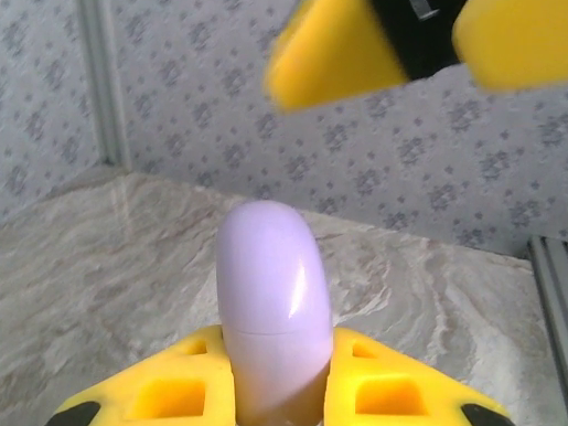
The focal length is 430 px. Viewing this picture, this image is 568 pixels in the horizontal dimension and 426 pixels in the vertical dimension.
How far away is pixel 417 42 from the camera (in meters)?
0.185

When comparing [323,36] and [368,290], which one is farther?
[368,290]

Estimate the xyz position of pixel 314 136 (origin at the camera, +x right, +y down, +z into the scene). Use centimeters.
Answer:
(4.9, -12.2, 68.5)

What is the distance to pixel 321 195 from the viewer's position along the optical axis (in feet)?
2.412

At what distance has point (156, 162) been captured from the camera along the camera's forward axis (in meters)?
0.815

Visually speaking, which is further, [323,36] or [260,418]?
[323,36]

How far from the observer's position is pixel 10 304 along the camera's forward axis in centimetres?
47.5

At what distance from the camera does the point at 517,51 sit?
74 mm

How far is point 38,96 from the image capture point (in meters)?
0.641

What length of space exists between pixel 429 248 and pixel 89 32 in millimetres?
632

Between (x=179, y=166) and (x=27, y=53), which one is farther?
(x=179, y=166)

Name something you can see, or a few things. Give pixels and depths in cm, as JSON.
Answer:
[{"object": "charging case", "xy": [272, 317], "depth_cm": 7.3}]

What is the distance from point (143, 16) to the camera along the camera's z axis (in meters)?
0.673

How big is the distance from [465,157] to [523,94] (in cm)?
11.0

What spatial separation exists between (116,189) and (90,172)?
0.082 m

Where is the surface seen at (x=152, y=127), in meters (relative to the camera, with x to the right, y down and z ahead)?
(-0.239, -0.156, 0.776)

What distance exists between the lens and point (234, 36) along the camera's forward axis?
64.6cm

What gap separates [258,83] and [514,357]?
1.631 feet
